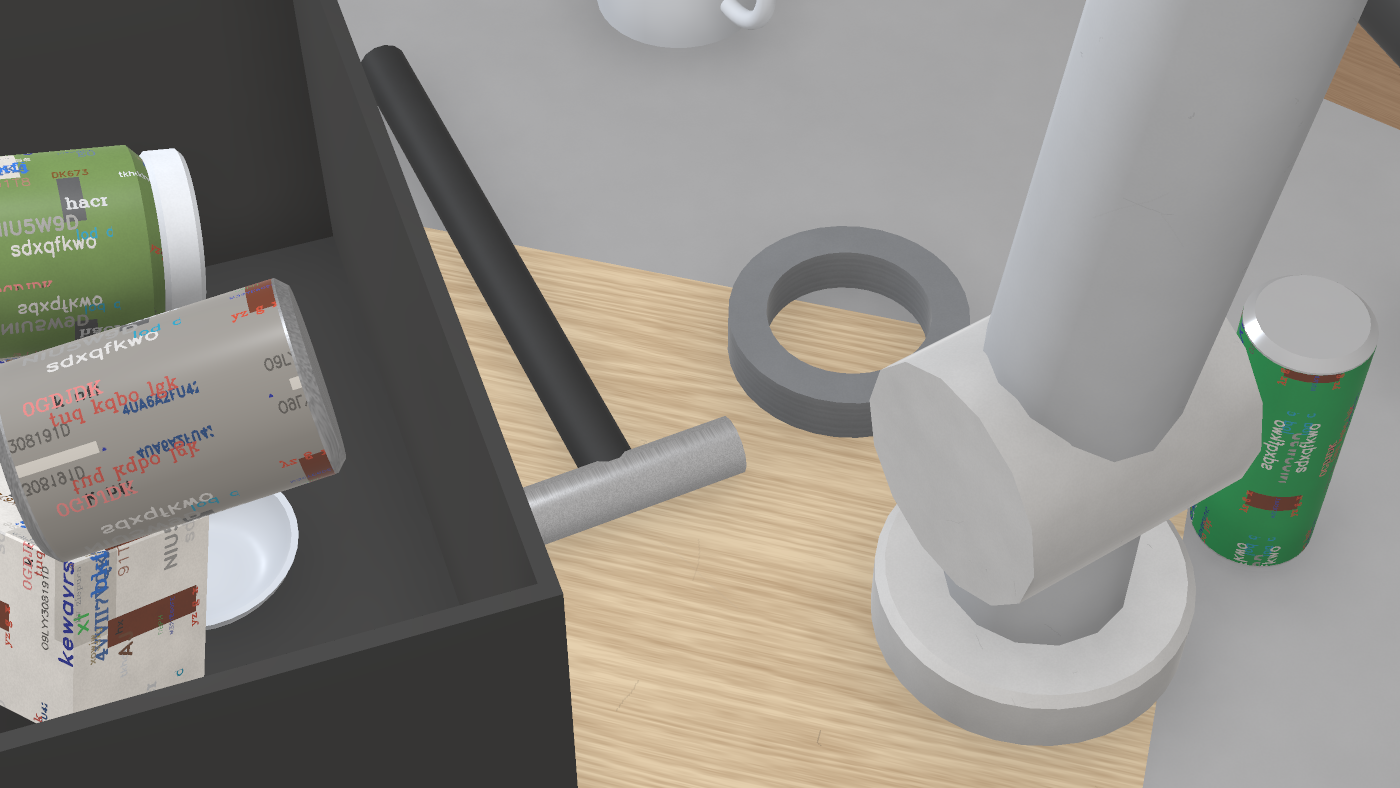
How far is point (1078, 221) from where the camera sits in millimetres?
719

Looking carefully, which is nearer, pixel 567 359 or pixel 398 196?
pixel 398 196

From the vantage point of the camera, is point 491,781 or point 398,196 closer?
point 491,781

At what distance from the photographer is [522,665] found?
0.714m

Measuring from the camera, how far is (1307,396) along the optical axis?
0.884 m

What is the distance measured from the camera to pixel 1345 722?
92.2cm

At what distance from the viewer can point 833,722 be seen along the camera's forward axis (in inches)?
36.26

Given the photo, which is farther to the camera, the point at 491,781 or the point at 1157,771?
the point at 1157,771

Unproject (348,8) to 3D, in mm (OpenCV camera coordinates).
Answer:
(-189, -208, 1216)

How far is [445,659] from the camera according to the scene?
697 mm

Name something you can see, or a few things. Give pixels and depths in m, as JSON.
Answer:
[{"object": "hammer", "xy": [542, 340], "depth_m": 1.024}]

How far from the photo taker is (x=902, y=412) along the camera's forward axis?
33.38 inches

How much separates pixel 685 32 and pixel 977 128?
6.40 inches

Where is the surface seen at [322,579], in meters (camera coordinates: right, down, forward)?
(-0.161, 0.079, 0.964)

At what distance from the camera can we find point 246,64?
1005mm

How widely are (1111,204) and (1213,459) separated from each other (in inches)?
6.72

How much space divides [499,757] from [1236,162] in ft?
1.000

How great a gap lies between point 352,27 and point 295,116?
18.4cm
